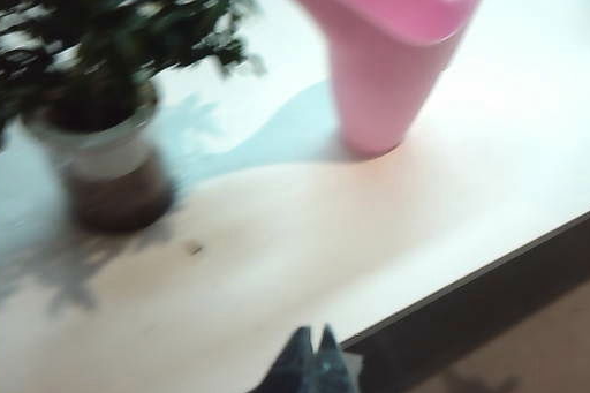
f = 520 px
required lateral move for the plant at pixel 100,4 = left
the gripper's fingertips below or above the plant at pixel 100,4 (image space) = below
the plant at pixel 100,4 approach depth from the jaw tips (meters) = 0.230
